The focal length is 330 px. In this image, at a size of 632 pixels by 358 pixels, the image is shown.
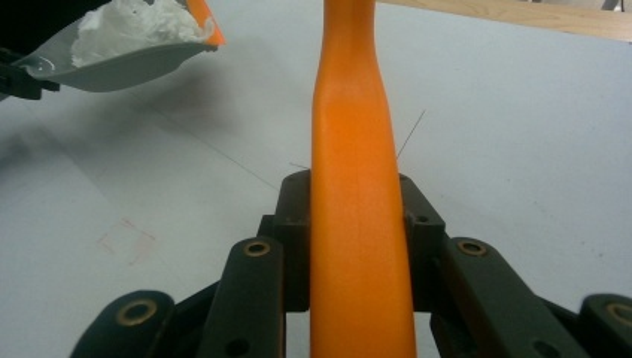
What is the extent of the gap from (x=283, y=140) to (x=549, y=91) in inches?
8.78

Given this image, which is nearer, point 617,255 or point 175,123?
point 617,255

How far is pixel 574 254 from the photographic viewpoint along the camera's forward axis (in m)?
0.18

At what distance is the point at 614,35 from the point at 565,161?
0.21 m

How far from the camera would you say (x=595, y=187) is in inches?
7.94

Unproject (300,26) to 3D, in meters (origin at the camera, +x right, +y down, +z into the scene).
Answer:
(-0.019, -0.196, 0.415)

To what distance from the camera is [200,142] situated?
300 millimetres

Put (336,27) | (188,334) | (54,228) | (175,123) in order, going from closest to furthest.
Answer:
1. (188,334)
2. (336,27)
3. (54,228)
4. (175,123)

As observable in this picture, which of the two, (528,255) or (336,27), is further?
(528,255)

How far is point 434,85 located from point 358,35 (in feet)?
0.70

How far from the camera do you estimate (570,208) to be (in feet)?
0.64

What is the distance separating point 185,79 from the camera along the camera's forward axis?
14.88 inches

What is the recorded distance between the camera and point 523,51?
11.94 inches

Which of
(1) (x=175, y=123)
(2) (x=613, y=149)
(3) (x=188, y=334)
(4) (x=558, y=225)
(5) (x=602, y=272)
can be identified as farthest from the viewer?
(1) (x=175, y=123)

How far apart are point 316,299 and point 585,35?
418 millimetres

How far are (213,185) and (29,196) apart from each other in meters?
0.18

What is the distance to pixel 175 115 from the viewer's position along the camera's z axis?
33.5cm

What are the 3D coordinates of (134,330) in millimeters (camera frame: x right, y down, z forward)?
(-30, 25, 53)

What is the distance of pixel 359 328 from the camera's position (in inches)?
2.65

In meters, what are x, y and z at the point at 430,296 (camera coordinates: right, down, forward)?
(0.028, 0.029, 0.079)

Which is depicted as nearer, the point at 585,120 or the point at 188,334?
the point at 188,334

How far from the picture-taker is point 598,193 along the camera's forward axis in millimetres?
199

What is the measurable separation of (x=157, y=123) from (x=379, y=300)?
32.7 centimetres
